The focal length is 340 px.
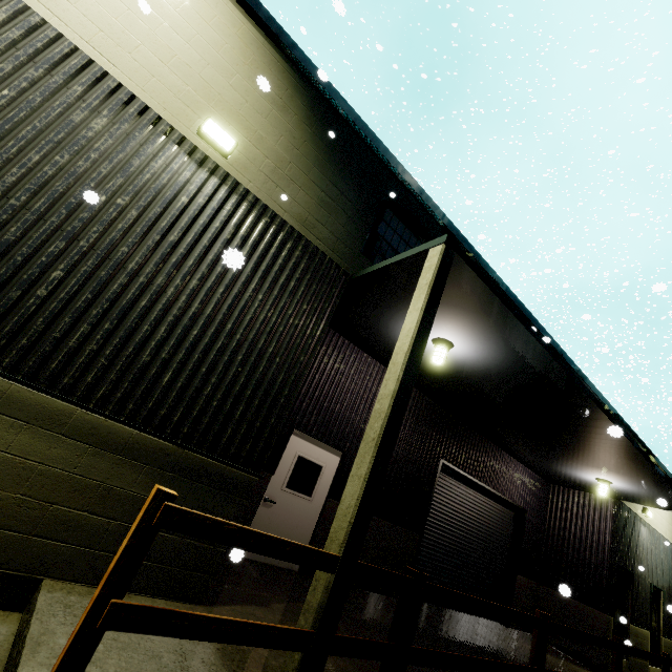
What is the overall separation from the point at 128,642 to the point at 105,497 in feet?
4.34

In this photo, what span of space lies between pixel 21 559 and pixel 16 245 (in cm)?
304

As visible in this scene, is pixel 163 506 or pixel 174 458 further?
pixel 174 458

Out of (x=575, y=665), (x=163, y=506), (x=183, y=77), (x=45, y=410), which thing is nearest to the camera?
(x=163, y=506)

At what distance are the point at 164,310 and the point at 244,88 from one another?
142 inches

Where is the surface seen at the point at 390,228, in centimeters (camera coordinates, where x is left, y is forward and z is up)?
(-109, 674, 216)

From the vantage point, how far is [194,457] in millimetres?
4109

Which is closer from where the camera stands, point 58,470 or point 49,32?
point 58,470

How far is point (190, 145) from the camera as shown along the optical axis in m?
4.50

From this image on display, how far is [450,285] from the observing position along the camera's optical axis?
486 cm

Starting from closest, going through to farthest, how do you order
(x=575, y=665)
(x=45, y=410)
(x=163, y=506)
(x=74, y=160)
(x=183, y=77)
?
(x=163, y=506)
(x=45, y=410)
(x=74, y=160)
(x=183, y=77)
(x=575, y=665)

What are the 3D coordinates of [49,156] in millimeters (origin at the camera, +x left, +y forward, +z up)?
(3082, 3619, 1928)

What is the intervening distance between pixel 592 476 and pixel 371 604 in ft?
25.6

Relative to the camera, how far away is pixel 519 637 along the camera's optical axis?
9750 millimetres

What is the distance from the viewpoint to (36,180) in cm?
353

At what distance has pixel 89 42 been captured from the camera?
3953mm

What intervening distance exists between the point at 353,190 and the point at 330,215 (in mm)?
806

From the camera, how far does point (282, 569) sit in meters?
6.62

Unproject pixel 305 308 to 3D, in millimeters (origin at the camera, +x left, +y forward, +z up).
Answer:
(483, 5234, 433)

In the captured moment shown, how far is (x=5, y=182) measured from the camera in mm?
3393

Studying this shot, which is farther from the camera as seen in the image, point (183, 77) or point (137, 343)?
point (183, 77)

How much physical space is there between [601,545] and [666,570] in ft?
19.4

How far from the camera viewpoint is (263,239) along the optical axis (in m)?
4.95
